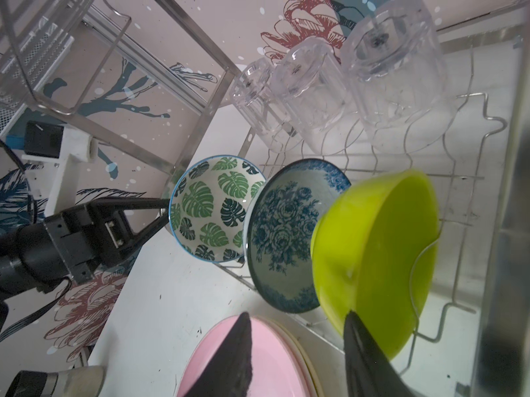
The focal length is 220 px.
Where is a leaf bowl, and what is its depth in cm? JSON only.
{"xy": [216, 189], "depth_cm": 30.0}
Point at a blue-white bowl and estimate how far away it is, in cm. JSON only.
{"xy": [302, 191], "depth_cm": 21.9}
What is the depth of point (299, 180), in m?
0.206
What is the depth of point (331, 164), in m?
0.193
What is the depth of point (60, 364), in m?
0.567
